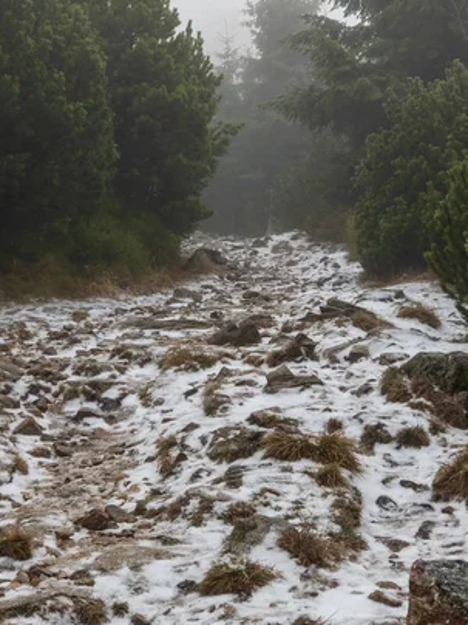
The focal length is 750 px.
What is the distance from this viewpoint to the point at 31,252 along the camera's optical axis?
13.7 metres

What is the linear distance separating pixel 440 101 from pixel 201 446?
34.4 ft

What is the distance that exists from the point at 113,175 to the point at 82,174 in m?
2.03

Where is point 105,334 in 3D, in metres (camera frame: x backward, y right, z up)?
(-11.18, -1.93, -0.34)

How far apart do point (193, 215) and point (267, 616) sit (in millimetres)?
15063

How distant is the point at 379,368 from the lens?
783 cm

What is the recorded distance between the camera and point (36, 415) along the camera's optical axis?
7661 mm

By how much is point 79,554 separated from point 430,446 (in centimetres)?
298

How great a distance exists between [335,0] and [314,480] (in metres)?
22.2

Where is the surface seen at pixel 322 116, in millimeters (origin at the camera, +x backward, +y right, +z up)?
(-22513, 2612, 5788)

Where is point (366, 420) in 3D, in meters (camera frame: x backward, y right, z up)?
(-6.47, 1.16, -0.94)

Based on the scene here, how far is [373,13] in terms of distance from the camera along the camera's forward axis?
2439 cm

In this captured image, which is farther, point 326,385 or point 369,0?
point 369,0

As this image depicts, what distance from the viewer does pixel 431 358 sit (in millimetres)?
7196

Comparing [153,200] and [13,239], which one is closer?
[13,239]

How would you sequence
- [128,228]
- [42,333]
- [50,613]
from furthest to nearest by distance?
[128,228] → [42,333] → [50,613]

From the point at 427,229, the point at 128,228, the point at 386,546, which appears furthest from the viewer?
the point at 128,228

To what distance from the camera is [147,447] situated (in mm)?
6721

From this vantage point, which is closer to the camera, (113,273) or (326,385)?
(326,385)

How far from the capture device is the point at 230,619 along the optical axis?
3.85 m

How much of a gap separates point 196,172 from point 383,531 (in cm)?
1359

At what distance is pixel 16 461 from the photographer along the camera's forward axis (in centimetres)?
624

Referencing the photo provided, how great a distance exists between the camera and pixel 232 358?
29.3 ft
